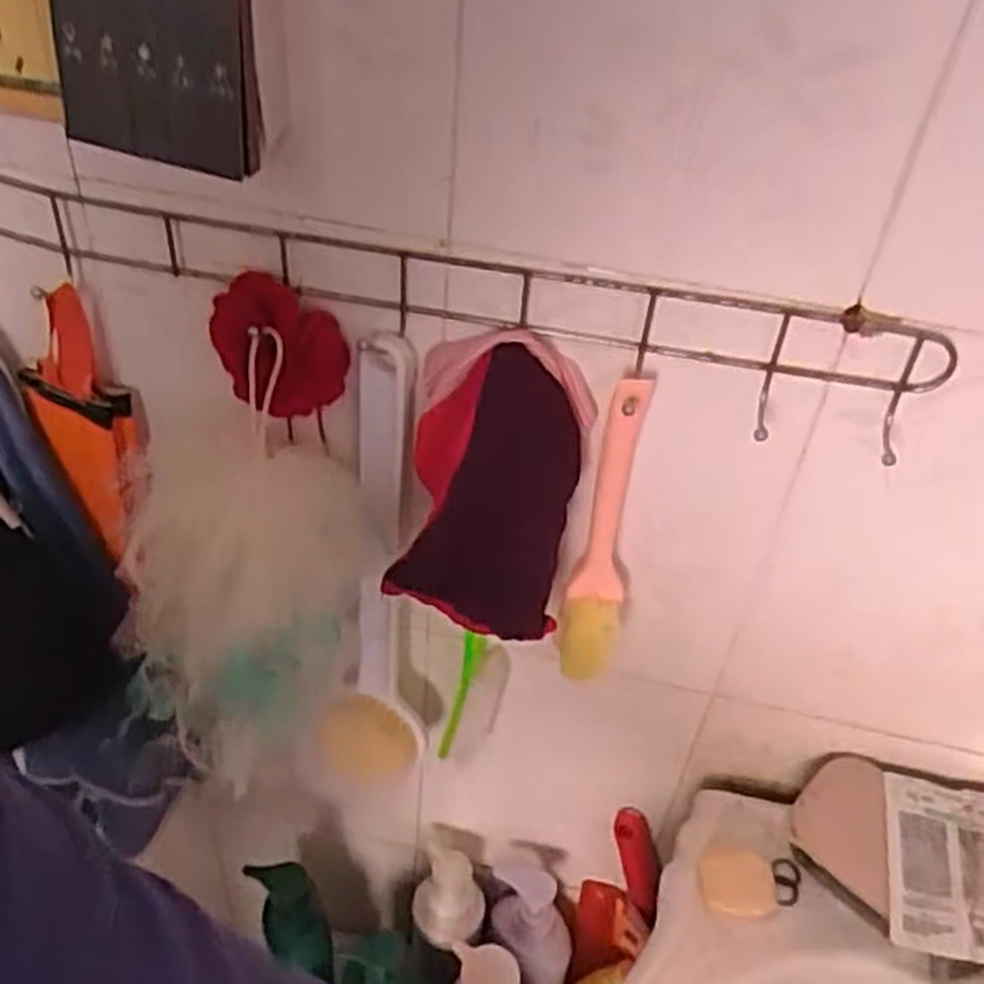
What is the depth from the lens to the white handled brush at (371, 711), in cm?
58.4
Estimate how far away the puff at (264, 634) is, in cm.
55.9
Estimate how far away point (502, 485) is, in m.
0.473
